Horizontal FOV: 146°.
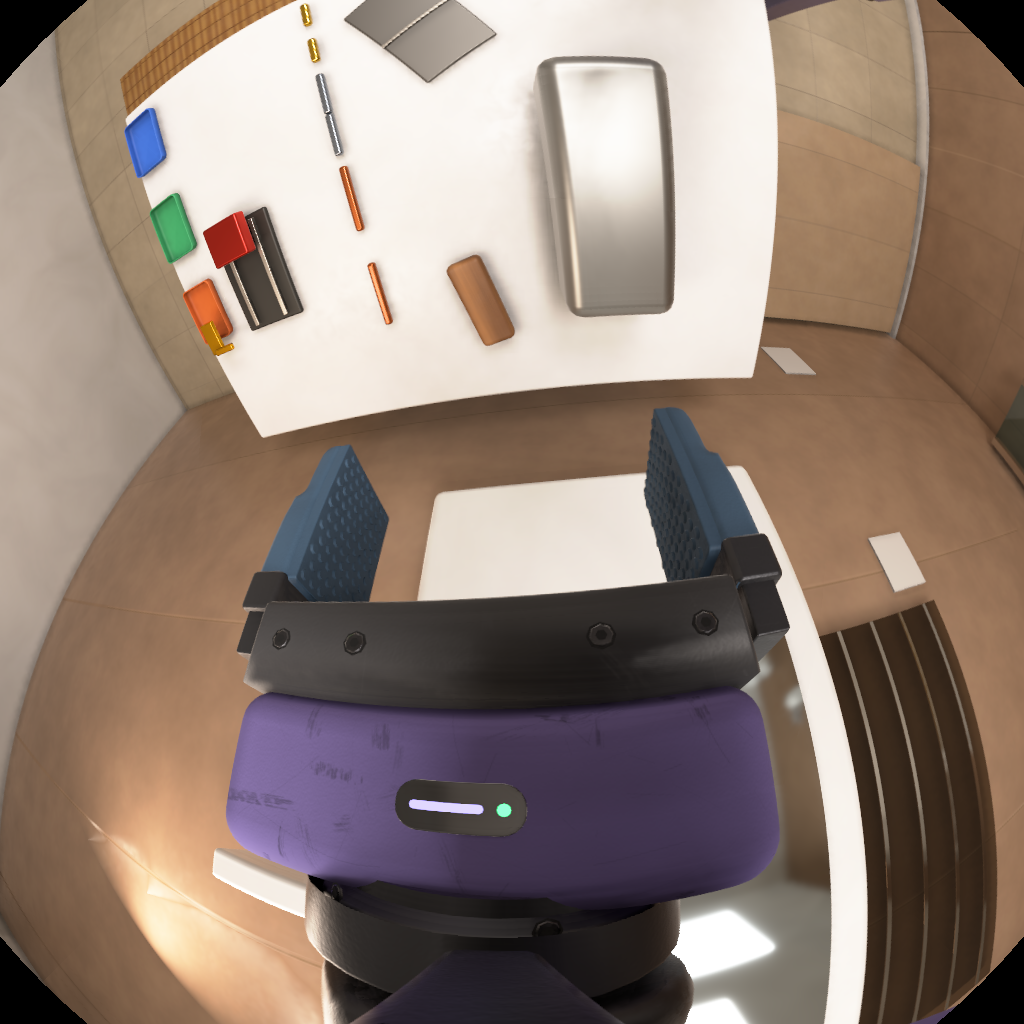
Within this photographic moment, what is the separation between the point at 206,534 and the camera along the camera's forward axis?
894mm

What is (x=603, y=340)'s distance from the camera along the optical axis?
2.188 feet

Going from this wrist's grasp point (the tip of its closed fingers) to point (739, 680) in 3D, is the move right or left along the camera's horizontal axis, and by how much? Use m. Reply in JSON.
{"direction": "right", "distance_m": 0.039}

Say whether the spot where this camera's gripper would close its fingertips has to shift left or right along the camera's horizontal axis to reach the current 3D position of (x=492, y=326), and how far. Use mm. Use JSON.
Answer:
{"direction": "left", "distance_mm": 30}

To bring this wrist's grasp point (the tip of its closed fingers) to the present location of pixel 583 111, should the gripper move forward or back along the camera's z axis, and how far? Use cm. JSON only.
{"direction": "forward", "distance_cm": 16.0}

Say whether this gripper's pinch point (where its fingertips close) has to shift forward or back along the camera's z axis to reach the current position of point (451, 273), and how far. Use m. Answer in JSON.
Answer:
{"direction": "forward", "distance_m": 0.421}

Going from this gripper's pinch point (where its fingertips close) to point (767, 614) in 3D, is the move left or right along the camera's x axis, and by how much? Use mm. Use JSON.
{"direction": "right", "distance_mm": 52}

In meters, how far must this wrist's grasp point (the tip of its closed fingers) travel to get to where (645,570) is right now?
0.482

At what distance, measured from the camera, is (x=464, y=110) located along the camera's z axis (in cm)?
36.8

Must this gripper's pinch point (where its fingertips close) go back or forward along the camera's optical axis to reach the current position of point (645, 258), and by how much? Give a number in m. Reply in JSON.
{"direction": "forward", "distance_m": 0.302}

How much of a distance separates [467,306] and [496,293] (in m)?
0.052

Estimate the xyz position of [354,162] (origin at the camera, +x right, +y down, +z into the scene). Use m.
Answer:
(-0.243, -0.538, 0.417)

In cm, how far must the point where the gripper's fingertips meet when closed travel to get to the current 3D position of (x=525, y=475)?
71.9

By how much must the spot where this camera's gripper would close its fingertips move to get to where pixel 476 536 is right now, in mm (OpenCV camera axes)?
(-55, 54, 519)

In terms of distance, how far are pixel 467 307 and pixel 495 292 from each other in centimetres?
5.3

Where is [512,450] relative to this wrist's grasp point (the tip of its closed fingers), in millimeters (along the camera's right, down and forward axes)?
(4, -126, 777)

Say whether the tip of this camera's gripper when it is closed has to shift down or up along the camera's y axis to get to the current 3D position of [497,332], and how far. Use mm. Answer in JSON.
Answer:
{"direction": "up", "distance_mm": 289}

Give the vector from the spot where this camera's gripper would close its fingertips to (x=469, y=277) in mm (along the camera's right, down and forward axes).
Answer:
(-65, -356, 427)

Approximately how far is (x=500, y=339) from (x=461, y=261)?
0.153 m

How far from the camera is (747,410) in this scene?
0.899 meters
